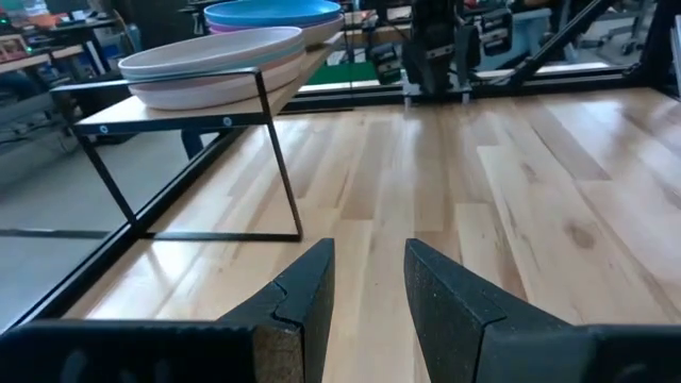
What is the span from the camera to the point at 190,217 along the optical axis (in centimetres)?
43.3

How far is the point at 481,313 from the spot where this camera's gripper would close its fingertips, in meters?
0.050

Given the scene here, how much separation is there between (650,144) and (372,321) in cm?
44.1

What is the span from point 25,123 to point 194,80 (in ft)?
12.663

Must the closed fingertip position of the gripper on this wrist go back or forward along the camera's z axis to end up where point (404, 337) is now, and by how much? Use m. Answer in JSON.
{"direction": "forward", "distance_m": 0.146}

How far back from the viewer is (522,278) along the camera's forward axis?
0.287 m

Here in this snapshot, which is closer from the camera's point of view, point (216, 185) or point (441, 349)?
point (441, 349)

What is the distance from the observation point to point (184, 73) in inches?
10.98

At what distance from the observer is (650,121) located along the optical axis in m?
0.488

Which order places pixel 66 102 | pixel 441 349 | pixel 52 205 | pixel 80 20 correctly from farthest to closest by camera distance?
pixel 80 20 → pixel 52 205 → pixel 66 102 → pixel 441 349

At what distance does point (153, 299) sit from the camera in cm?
32.1

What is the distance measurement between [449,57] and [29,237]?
2536 mm

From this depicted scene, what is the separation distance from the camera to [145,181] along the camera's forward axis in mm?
2375

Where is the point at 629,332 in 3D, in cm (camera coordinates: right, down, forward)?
(3.0, 1.4, 3.6)

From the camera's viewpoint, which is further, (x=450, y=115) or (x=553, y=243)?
(x=450, y=115)

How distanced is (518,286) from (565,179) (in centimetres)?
19.0

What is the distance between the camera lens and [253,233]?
1.265 feet

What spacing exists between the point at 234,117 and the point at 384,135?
1.069ft

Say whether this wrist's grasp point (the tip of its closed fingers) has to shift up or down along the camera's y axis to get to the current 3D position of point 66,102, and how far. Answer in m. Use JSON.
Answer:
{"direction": "up", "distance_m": 0.101}

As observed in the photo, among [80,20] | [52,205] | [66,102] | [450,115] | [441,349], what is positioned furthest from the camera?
[80,20]

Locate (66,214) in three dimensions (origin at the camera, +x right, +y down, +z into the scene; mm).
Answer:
(-1763, 127, 2174)

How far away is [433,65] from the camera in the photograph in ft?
1.544

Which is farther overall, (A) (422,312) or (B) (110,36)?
(B) (110,36)

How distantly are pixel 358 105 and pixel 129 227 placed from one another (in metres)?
0.470

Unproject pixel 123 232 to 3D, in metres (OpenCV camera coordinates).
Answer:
(-0.251, 0.044, 0.392)

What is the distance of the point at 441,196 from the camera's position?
0.402 m

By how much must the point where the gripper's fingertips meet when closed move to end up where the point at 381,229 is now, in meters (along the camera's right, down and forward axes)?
(0.031, 0.018, 0.255)
